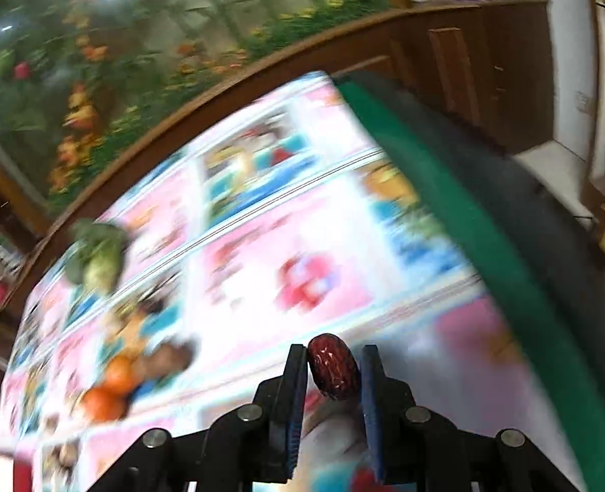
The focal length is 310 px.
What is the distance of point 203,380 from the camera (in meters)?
0.175

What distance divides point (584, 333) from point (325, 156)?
243 mm

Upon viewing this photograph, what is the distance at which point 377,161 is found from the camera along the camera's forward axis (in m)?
0.240

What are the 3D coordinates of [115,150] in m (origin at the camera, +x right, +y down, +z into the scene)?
(-0.723, -0.381, 1.020)

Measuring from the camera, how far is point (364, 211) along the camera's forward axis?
207mm

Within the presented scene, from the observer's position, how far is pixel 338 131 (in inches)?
11.42

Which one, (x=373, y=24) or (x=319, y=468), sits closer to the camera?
(x=319, y=468)

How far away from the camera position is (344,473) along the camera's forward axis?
10.8 cm

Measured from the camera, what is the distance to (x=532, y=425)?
8.5cm

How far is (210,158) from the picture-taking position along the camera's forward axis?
13.48 inches

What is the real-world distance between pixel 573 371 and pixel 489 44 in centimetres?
115.2

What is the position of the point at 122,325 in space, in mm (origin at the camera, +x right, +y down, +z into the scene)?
(-173, 70, 256)

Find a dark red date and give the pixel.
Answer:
(333,367)

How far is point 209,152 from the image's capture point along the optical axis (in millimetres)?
347

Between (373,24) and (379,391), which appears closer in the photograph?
(379,391)

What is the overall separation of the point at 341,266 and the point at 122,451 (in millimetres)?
207

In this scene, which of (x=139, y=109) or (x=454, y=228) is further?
(x=139, y=109)

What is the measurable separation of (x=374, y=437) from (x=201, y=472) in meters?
0.043
